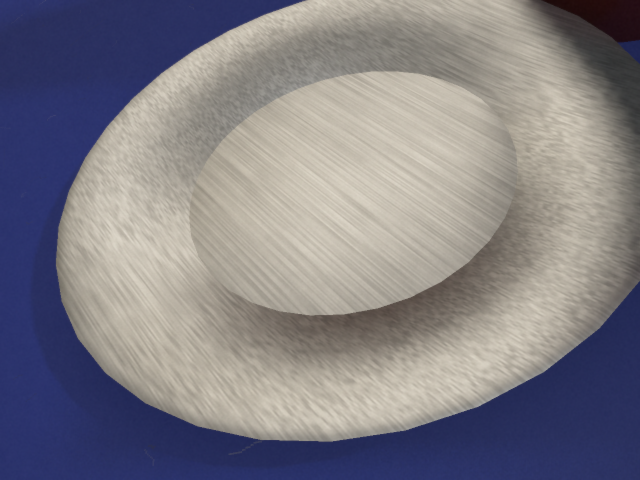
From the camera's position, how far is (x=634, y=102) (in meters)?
0.215

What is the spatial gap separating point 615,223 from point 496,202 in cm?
4.1

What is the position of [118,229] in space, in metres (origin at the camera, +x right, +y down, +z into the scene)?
(-0.077, -0.004, 0.242)

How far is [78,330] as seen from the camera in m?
0.208

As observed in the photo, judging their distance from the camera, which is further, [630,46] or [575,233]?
[630,46]

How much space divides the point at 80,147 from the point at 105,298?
11.6 cm

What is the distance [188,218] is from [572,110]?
149 millimetres

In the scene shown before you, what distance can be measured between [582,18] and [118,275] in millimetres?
209

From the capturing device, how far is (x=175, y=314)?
8.31 inches

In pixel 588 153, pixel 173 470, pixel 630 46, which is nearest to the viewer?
pixel 173 470

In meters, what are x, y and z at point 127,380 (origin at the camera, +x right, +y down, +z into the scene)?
(-0.058, 0.042, 0.190)

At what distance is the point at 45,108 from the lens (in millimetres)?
335

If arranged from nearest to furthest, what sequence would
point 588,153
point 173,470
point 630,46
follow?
point 173,470 → point 588,153 → point 630,46

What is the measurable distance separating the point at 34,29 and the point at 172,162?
0.664 ft

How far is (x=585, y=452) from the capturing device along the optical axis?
0.164 metres

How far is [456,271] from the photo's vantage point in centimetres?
20.4

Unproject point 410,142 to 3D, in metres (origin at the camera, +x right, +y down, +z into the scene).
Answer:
(0.035, -0.038, 0.247)

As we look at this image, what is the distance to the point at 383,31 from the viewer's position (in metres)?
0.287

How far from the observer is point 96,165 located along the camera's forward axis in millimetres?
264

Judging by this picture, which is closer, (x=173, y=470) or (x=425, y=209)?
(x=173, y=470)

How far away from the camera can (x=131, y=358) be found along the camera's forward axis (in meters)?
0.197
